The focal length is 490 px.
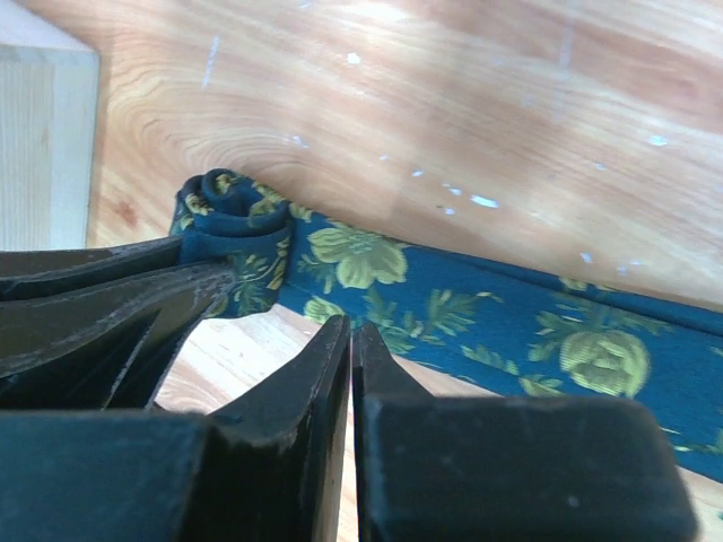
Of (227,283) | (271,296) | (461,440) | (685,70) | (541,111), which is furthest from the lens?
(271,296)

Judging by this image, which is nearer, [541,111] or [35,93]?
[541,111]

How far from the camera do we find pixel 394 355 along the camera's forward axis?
0.653 feet

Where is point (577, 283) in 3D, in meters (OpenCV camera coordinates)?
(0.070, 0.004, 0.155)

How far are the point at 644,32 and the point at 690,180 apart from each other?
0.143ft

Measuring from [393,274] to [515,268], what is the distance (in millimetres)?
44

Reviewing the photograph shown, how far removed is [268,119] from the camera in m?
0.202

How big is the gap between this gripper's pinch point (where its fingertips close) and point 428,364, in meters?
0.050

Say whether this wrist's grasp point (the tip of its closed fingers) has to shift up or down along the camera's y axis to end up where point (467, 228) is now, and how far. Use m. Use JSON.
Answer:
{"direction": "up", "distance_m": 0.032}

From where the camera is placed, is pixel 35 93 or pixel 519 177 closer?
pixel 519 177

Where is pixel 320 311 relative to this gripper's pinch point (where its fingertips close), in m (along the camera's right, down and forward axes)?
(-0.014, 0.000, 0.058)

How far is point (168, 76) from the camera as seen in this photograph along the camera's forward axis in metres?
0.223

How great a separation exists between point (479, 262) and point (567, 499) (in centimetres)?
14.5

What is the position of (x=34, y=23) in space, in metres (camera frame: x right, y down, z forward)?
(-0.165, -0.125, 0.244)

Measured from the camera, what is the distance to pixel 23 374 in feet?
0.334

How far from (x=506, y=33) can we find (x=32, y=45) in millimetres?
205

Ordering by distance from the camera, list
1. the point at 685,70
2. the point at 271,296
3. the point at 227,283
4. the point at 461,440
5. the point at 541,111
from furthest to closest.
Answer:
1. the point at 271,296
2. the point at 227,283
3. the point at 541,111
4. the point at 685,70
5. the point at 461,440

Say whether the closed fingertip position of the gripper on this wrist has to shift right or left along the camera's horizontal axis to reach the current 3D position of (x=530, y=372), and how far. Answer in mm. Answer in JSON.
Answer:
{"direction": "right", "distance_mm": 60}

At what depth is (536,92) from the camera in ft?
0.490

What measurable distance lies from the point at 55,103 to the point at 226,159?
93 mm

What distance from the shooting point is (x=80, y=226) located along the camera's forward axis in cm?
28.6

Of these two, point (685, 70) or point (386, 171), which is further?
point (386, 171)

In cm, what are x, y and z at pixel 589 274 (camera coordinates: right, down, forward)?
(7.5, 0.1, 15.7)

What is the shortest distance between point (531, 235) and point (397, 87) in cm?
7.0

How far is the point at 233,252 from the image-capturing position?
17.7 centimetres

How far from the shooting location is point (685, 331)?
0.140 meters

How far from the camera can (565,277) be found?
16.0cm
